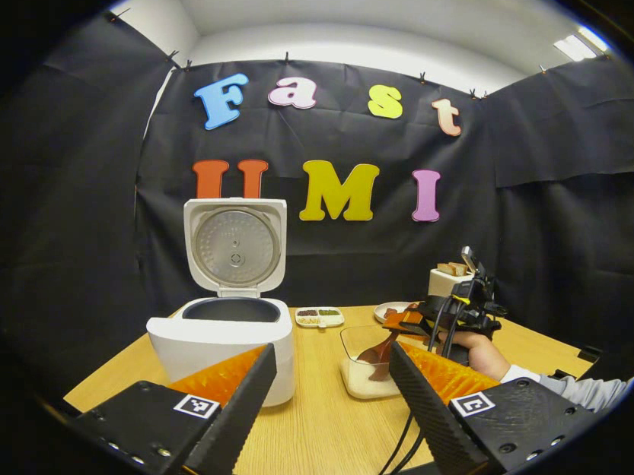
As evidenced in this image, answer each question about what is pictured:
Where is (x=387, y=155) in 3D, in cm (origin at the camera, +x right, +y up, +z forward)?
(29.7, 40.9, 97.3)

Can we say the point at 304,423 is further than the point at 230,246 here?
No

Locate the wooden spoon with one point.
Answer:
(379, 356)

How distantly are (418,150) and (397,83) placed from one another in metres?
0.43

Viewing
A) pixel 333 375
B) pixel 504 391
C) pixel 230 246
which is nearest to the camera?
pixel 504 391

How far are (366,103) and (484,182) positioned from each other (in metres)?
0.74

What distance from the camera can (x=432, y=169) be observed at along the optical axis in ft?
3.25

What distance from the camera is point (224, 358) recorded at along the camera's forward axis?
245mm

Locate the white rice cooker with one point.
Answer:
(218,341)

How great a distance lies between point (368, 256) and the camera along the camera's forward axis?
3.371 ft

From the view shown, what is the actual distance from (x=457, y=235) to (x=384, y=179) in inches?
19.09

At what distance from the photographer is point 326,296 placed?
1021 millimetres

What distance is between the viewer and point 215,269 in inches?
19.68

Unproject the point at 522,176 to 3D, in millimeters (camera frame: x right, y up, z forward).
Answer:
(973, 347, 821)

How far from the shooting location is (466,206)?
1.02 metres

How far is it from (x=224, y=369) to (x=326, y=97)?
1138 mm

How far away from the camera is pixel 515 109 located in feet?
2.50

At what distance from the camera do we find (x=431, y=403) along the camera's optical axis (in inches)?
2.68

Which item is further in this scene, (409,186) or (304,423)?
(409,186)

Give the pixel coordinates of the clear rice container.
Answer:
(361,386)
